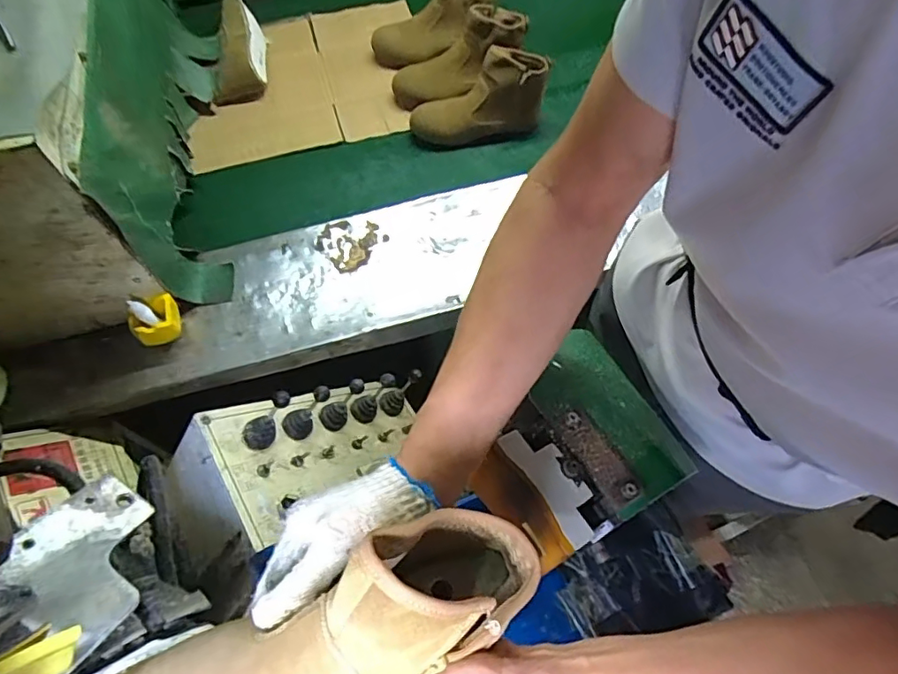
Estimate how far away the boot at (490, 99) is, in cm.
108.5
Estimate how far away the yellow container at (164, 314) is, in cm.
85.0
